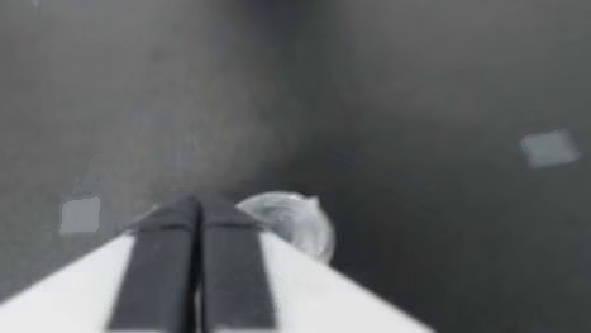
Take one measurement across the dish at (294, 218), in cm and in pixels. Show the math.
Actual size ≈ 3.8 cm
Edges: (259, 193), (335, 240)
Size in pixels = sqrt((335 - 259)^2 + (240 - 193)^2) = 89 px
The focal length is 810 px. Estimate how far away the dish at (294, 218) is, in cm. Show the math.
Depth = focal length * actual size / size in pixels = 810 * 3.8 / 89 = 34.6 cm
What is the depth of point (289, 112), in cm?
40.6
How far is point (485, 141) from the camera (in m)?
0.367
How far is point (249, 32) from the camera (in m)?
0.456
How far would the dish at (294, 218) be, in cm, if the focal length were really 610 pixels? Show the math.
Depth = focal length * actual size / size in pixels = 610 * 3.8 / 89 = 26.0 cm
